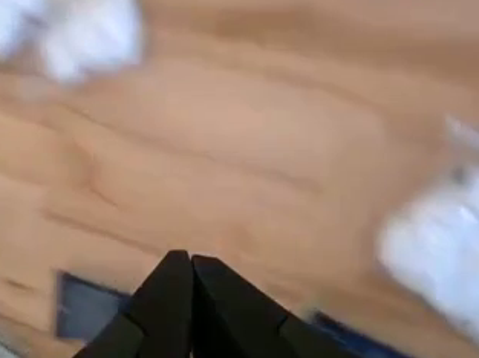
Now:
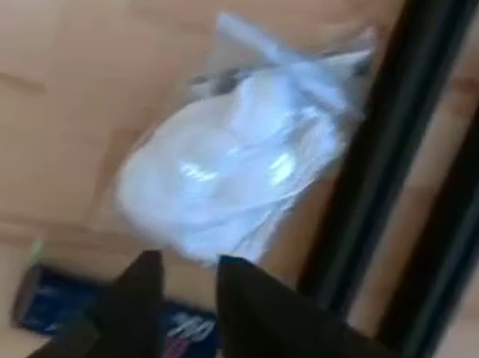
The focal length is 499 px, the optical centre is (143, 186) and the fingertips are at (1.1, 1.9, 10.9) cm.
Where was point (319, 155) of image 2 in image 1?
out of view
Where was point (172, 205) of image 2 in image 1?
[419, 258]
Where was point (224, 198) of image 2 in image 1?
[466, 258]
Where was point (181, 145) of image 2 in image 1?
[425, 217]
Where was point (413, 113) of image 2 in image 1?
out of view
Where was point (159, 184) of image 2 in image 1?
[408, 242]
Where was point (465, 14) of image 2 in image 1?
out of view
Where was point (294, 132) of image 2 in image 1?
out of view
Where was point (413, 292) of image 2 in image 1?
out of view
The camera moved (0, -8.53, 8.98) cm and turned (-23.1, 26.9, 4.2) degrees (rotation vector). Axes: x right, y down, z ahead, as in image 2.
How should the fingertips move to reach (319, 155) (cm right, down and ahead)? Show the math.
Match in image 1: out of view, so can't triangulate
Estimated depth ~ 20.6 cm
Right of the camera = (x - centre x) * depth / focal length = (319 - 143) * 20.6 / 499 = 7.3 cm
Down from the camera = (y - centre y) * depth / focal length = (155 - 186) * 20.6 / 499 = -1.3 cm
Offset = (right, down, depth) - fingertips = (7.3, -1.3, 20.6) - (1.1, 1.9, 10.9) = (6.2, -3.2, 9.7) cm
Between the fingers? no
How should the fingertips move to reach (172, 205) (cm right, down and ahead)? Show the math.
Match in image 1: (419, 258)
Lens distortion: small
With the camera's turn undone = (419, 258) rotated by (23.1, -26.9, -4.2) degrees = (159, 43)
Shift in y = 43 - 205 = -162 px
Pixels from centre = 43 - 186 = -143 px
Depth = (focal length * move down - pixels from centre * move ahead) / shift = (499 * (-8.53) - (-143) * 8.98) / (-162) = (-4256.47 - (-1284.14)) / (-162) = -2972.33 / (-162) = 18.3 cm
Right of the camera = (x - centre x) * depth / focal length = (172 - 143) * 18.3 / 499 = 1.1 cm
Down from the camera = (y - centre y) * depth / focal length = (205 - 186) * 18.3 / 499 = 0.7 cm
Offset = (right, down, depth) - fingertips = (1.1, 0.7, 18.3) - (1.1, 1.9, 10.9) = (0.0, -1.2, 7.4) cm
Between the fingers? no
